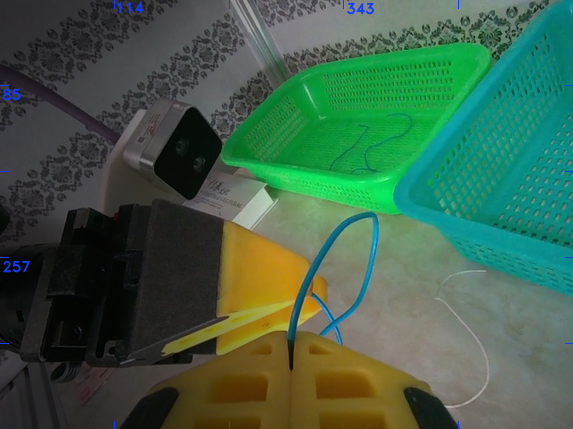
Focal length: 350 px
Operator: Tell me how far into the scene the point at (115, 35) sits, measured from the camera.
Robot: 604mm
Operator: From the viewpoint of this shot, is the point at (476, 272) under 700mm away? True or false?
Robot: true
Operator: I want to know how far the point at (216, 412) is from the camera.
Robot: 58mm
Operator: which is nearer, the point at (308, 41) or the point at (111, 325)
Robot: the point at (111, 325)
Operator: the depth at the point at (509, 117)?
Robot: 378mm
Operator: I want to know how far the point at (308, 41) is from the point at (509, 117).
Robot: 456mm
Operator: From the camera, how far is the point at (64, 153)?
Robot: 594mm
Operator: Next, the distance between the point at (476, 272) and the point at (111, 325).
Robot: 329mm
